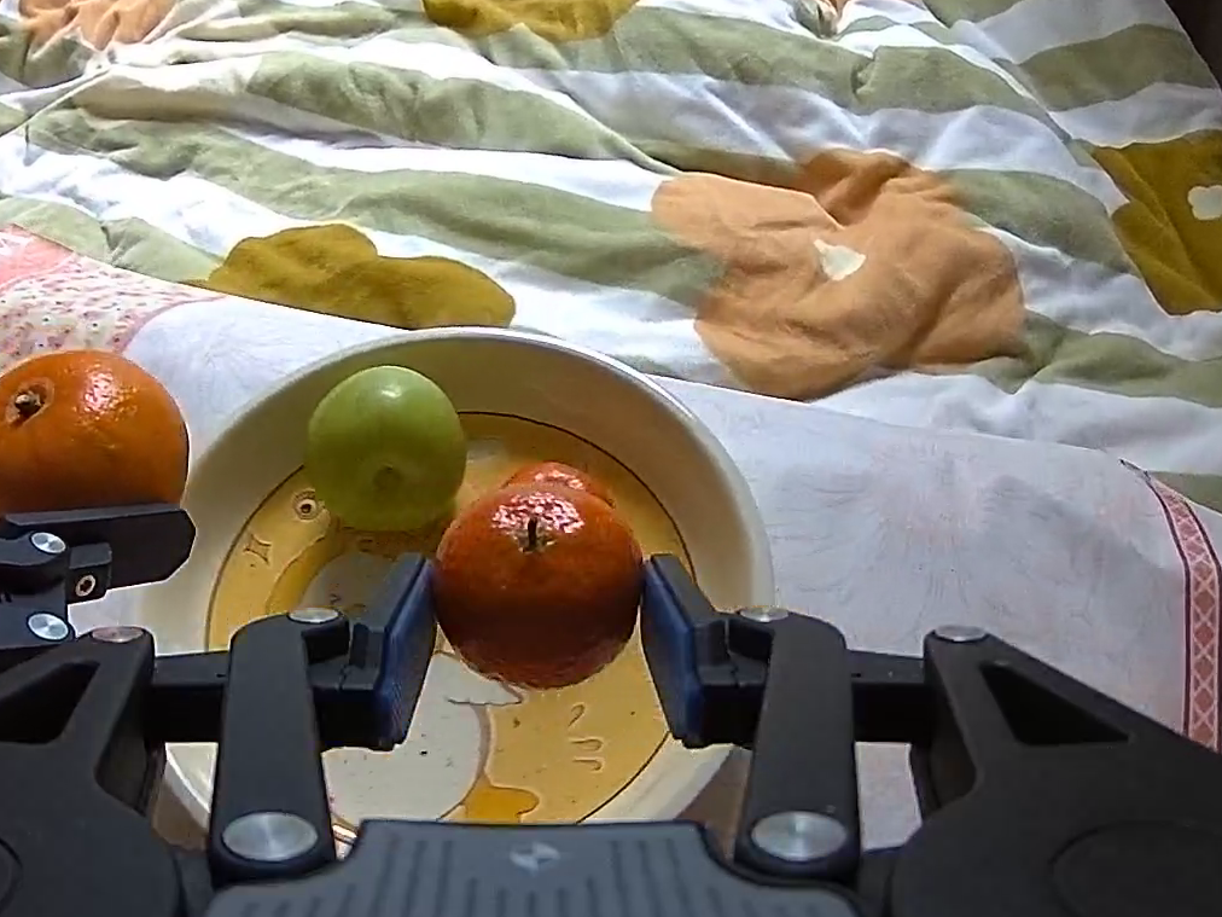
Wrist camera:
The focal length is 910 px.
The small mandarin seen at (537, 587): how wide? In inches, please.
Approximately 1.3 in.
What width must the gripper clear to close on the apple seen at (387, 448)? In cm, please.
Approximately 5.4 cm.
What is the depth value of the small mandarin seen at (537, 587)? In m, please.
Approximately 0.128 m.
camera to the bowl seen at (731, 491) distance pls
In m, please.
Approximately 0.275 m.
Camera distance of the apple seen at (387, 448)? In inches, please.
Approximately 11.1 in.
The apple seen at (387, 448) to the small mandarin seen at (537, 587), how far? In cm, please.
Approximately 16.1 cm.
